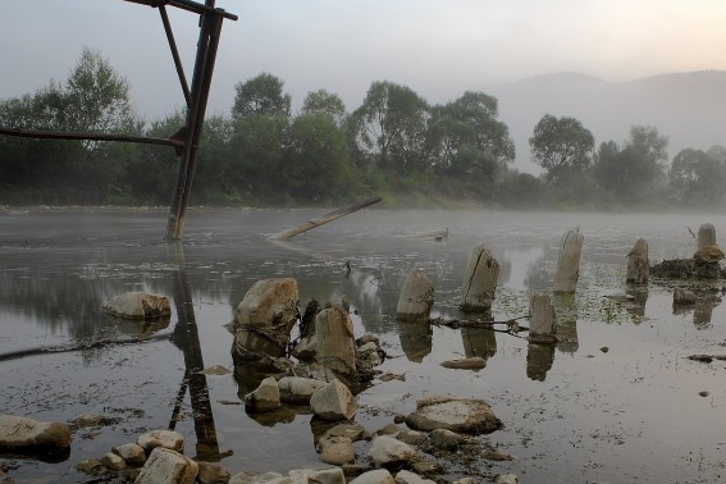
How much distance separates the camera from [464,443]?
16.9ft

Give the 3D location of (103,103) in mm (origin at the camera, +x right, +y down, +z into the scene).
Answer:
(-25187, -13409, 63546)

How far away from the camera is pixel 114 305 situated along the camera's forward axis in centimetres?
1060

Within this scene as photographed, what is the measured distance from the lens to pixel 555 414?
6.05m

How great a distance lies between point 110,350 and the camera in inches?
324

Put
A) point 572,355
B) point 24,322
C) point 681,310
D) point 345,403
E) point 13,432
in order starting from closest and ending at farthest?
point 13,432, point 345,403, point 572,355, point 24,322, point 681,310

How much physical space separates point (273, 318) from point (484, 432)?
3718 mm

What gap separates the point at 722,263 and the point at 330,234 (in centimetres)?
1876

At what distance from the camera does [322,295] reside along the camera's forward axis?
43.7ft

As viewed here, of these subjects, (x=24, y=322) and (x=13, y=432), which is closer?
(x=13, y=432)

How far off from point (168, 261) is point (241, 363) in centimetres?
1227

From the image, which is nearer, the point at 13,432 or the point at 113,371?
the point at 13,432

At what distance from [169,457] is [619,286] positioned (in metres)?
14.0

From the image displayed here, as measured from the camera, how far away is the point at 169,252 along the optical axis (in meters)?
21.6

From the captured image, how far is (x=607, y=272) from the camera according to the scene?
19.5m

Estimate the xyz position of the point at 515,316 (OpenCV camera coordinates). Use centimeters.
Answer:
(268, 132, 1113)

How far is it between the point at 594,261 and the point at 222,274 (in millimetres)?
13924

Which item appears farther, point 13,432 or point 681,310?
point 681,310

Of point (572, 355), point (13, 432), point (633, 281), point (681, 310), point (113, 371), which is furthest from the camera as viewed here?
point (633, 281)

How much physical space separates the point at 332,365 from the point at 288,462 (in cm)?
224

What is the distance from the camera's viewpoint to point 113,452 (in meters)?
4.74

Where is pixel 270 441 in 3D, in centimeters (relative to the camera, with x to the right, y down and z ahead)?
(-75, 164, 523)

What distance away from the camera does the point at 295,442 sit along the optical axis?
5.24 metres
